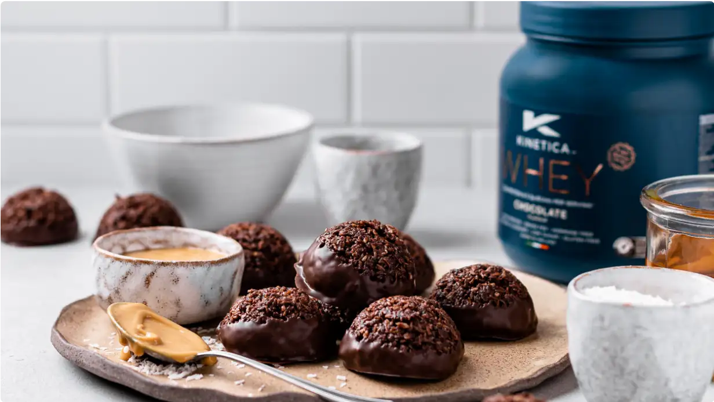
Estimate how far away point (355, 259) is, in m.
0.926
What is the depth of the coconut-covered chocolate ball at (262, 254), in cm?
99.6
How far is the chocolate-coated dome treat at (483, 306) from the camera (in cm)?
93.8
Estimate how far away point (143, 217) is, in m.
1.073
